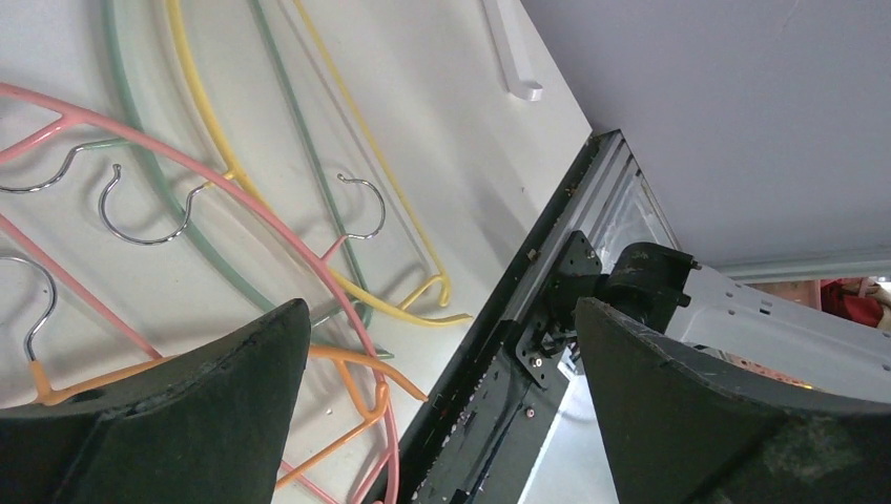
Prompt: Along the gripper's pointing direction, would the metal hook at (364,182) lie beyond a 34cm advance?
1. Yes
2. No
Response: 2.

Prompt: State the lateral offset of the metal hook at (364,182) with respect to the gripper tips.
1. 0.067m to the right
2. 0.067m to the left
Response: 2.

